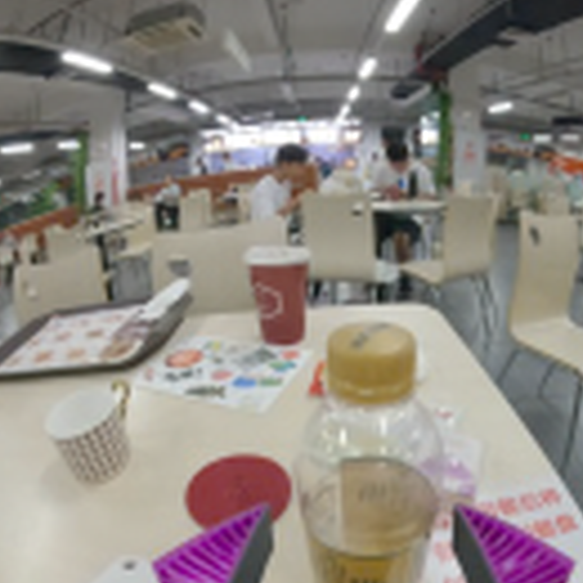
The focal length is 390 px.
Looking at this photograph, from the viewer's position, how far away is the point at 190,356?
0.53 metres

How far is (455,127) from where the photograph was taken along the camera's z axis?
5727 mm

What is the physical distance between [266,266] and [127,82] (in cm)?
601.7

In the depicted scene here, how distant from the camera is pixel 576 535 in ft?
0.61

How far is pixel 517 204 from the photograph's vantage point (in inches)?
220.35

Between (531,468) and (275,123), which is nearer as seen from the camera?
(531,468)

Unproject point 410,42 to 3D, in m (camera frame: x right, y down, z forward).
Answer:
(1.679, -4.319, 5.362)

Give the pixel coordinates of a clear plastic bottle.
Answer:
[369, 509]

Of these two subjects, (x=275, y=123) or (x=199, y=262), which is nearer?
(x=199, y=262)

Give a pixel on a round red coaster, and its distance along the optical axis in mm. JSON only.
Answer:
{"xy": [239, 491], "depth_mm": 286}

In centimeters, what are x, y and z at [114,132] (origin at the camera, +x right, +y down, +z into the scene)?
(-326.7, -296.2, 603.7)

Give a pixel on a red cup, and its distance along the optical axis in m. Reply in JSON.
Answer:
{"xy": [280, 298], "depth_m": 0.515}

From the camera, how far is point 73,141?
5.90 meters

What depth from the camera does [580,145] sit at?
233.36 inches

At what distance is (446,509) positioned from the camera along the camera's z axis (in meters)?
0.23

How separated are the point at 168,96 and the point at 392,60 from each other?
3.93m

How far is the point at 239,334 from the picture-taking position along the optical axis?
595 millimetres

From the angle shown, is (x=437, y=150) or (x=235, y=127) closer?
(x=437, y=150)

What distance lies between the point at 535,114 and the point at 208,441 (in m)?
8.60

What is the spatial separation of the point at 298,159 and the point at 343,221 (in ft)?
3.44

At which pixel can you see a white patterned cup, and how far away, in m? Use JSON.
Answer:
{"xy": [87, 432], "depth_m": 0.287}
